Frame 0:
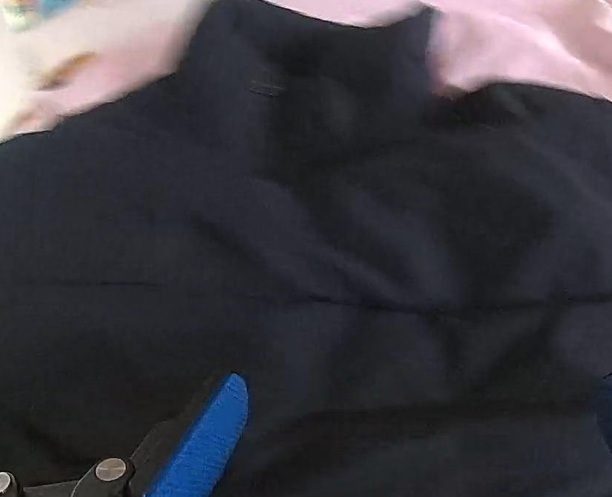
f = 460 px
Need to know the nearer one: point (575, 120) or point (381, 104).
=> point (575, 120)
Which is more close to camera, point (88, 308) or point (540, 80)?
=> point (88, 308)
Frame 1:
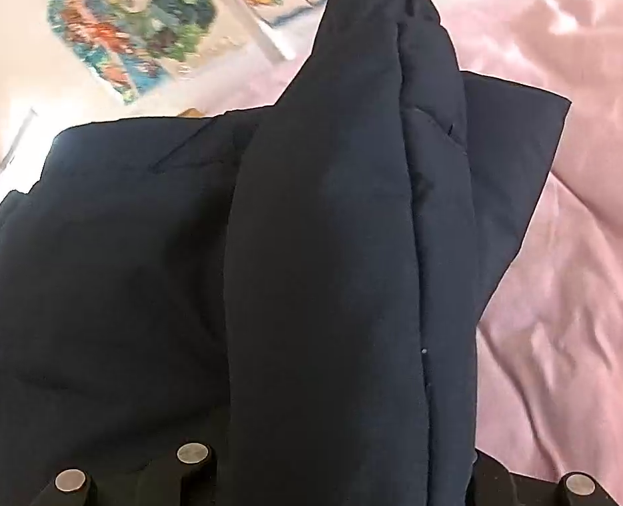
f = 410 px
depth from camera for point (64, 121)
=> The camera is 116.6cm from point (64, 121).
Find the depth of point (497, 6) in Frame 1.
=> Approximately 44.5cm.
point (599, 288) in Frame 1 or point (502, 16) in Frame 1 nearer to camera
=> Point (599, 288) in Frame 1 is nearer the lens.
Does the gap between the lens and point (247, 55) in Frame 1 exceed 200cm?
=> no
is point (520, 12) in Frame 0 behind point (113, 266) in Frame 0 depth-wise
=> yes
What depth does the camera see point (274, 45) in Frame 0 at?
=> Estimated at 37.6cm.
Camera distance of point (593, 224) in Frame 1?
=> About 24.0cm.
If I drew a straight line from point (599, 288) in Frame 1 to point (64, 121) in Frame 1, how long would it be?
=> approx 147.6cm
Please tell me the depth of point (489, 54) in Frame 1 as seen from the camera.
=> The depth is 40.5cm.
